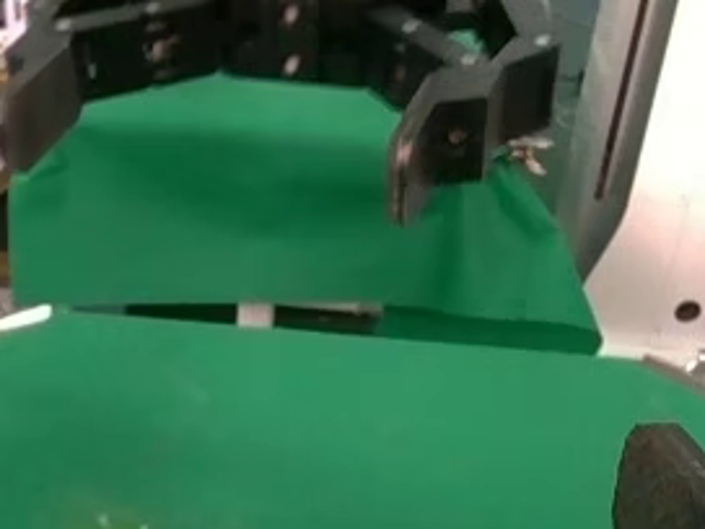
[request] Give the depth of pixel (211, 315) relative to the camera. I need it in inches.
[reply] Around 55.0 in
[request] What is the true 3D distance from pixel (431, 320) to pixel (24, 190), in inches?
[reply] Around 20.5 in
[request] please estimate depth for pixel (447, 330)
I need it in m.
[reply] Around 1.424 m
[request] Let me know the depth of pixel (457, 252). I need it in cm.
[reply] Around 139.5 cm
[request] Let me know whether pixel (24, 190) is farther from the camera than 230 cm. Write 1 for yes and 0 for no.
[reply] 0
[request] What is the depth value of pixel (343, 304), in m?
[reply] Around 1.428 m
